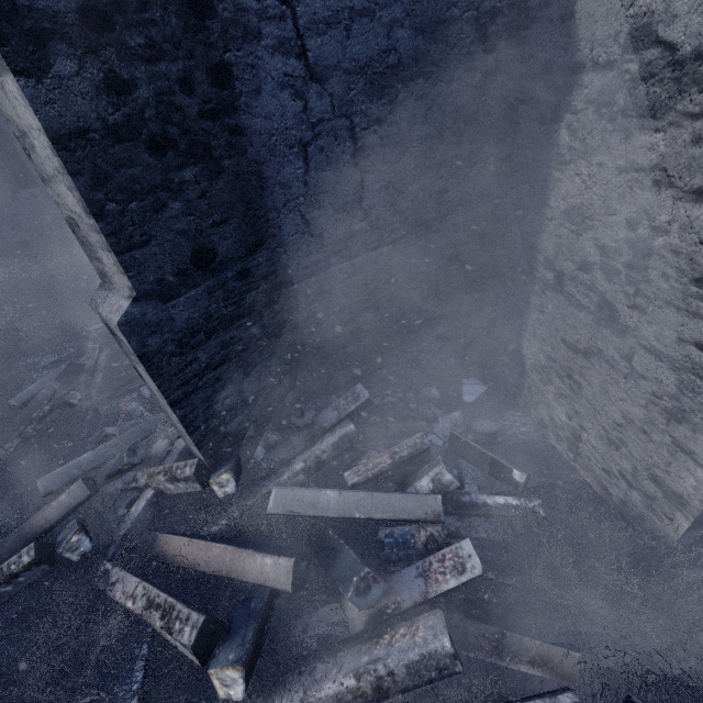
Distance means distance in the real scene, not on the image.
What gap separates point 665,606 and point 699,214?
2467 millimetres

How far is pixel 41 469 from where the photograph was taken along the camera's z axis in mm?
4086

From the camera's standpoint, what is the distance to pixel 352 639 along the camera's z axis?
7.78ft

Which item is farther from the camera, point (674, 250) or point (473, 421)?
point (473, 421)

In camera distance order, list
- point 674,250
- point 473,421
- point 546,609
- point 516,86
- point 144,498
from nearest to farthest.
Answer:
1. point 674,250
2. point 546,609
3. point 516,86
4. point 144,498
5. point 473,421

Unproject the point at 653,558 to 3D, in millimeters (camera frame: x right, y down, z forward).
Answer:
(2198, 1509, 2562)

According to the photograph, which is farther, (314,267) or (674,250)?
(314,267)

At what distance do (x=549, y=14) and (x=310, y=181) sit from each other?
209 cm

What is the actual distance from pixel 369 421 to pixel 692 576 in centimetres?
284

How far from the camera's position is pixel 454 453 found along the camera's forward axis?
3.73 m

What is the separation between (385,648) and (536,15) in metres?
4.56

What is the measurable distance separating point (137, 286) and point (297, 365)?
73.2 inches

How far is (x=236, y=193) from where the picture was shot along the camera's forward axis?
2867mm

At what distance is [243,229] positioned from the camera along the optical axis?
301cm

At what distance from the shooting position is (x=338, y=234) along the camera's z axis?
330 centimetres

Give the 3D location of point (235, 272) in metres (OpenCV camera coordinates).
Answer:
(-0.99, -0.67, 3.01)

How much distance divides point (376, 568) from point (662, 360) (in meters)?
2.60

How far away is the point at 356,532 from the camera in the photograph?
2.99 meters

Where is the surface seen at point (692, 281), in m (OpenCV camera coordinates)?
(2.02, -0.41, 2.08)

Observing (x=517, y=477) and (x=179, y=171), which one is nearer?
(x=179, y=171)

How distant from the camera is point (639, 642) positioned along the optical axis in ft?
7.41

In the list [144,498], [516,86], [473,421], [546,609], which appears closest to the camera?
[546,609]

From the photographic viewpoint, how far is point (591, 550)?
8.87 feet
